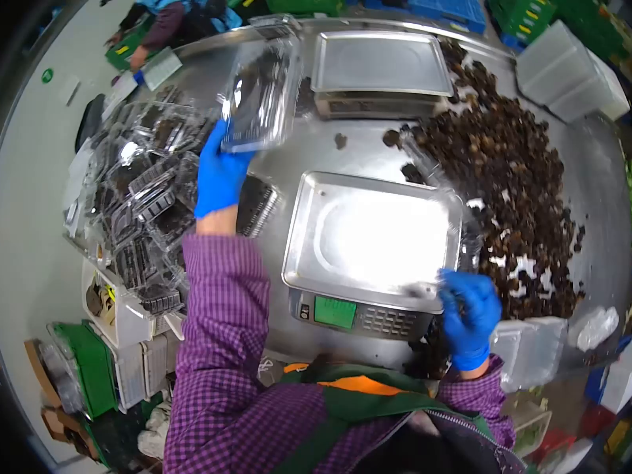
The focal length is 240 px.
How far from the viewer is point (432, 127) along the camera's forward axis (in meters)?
0.515

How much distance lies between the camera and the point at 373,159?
0.570m

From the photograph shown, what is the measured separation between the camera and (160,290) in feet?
2.019

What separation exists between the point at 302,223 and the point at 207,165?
0.225 meters

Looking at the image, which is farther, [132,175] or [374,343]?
[132,175]

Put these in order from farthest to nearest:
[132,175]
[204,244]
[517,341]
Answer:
[132,175] > [517,341] > [204,244]

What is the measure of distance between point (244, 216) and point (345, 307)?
0.318 metres

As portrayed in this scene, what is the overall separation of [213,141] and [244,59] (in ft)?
0.548

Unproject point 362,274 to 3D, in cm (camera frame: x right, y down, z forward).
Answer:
(8.7, 7.1, 45.0)

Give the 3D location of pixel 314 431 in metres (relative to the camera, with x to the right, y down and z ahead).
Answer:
(-0.006, 0.188, 0.179)

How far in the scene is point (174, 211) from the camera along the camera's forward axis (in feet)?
1.977

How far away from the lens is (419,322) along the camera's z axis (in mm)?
456

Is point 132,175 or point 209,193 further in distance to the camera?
point 132,175

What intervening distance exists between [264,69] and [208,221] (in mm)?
231

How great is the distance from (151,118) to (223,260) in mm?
723

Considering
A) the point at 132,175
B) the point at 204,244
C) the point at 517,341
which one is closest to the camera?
the point at 204,244

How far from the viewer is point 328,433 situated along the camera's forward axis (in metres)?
0.179

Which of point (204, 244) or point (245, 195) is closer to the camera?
point (204, 244)

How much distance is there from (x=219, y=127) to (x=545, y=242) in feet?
2.572

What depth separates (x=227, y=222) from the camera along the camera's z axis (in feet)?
1.109

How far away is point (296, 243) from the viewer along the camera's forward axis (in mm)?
478

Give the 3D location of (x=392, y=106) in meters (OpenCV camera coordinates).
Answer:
(0.184, -0.323, 0.516)

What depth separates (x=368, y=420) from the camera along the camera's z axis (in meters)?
0.198
